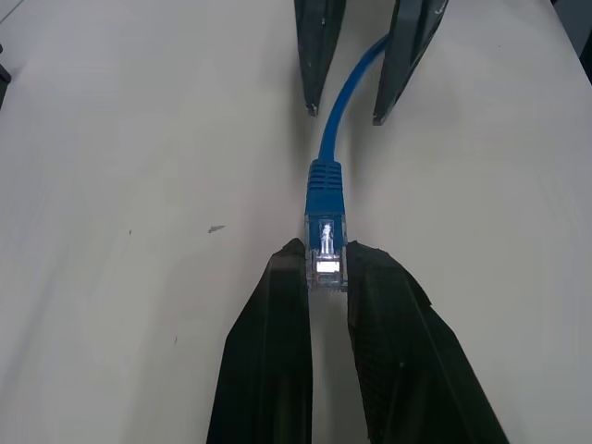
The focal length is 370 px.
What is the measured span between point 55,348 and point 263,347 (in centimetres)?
11.1

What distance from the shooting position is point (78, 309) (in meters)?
0.14

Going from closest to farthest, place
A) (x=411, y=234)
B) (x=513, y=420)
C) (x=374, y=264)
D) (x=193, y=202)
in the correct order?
1. (x=374, y=264)
2. (x=513, y=420)
3. (x=411, y=234)
4. (x=193, y=202)

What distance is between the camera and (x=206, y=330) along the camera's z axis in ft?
0.42

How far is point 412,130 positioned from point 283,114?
0.204ft

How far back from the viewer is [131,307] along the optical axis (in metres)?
0.14

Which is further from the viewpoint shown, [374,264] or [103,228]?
[103,228]

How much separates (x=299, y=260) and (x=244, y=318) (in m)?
0.02

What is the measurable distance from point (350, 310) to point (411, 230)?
64 millimetres

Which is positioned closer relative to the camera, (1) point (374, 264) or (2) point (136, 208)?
(1) point (374, 264)

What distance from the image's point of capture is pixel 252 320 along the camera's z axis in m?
0.07

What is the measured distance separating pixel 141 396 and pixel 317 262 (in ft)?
0.26

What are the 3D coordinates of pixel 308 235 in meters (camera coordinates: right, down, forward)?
(0.003, 0.003, 0.098)

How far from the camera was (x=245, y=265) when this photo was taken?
0.14 metres

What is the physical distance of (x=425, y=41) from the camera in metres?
0.11

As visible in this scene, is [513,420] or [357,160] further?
[357,160]

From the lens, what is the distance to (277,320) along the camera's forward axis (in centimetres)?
6.8

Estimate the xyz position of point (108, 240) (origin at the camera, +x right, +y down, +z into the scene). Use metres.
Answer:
(-0.081, 0.007, 0.156)

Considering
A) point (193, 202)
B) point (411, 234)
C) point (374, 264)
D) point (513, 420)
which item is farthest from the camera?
point (193, 202)

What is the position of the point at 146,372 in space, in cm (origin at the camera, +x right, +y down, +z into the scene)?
(-5.1, 5.1, 12.4)

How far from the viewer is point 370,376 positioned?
6.9 cm

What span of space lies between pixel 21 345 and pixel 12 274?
0.116 ft

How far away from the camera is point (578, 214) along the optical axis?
13.4 centimetres
